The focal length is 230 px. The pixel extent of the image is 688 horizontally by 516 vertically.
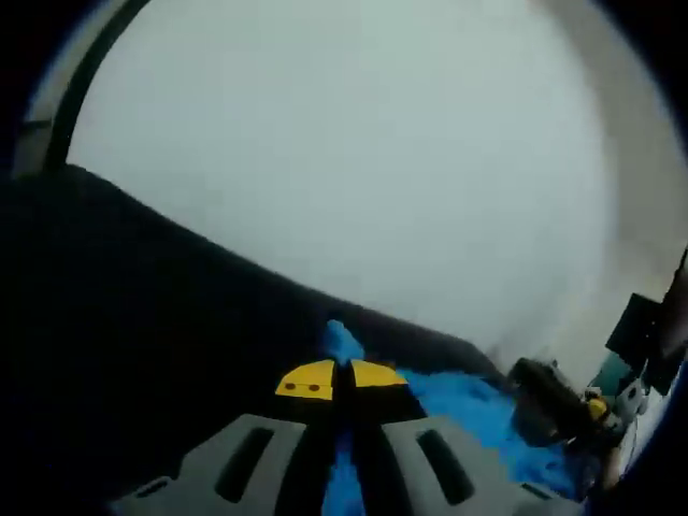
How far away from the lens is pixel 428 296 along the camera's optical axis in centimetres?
48.7

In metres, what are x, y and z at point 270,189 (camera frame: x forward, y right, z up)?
(0.318, -0.118, 0.103)

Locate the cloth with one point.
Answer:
(473, 403)

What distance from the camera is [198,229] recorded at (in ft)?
1.030

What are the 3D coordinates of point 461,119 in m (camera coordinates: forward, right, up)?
(0.326, 0.211, 0.258)

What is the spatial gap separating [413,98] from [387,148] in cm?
10.6

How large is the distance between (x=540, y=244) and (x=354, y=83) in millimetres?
681

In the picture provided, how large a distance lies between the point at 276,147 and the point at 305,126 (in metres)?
0.053

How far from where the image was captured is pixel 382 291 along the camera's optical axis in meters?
0.450

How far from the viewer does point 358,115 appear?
29.6cm

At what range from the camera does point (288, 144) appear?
294 mm

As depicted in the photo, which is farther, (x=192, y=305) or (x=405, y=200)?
(x=405, y=200)

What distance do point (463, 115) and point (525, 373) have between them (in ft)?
4.327

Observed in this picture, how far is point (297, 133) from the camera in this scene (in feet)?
0.952

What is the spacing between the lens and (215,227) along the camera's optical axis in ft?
1.051

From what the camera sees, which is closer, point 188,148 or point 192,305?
point 192,305

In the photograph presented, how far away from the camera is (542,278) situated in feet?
1.985

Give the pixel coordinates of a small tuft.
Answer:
(342, 338)

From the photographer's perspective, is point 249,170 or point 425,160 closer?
point 249,170
